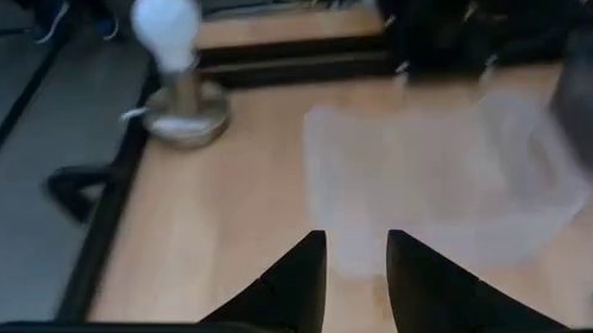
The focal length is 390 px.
The depth at point (92, 91) is 2.022 metres.
distance from point (19, 130) to point (92, 91) is roughly 0.362 metres
In camera coordinates, point (569, 315) has a depth of 0.281 metres.
Of point (411, 192) and point (19, 130), the one sitting further away is point (19, 130).
The photo places point (22, 67) at a depth of 2.243 metres.
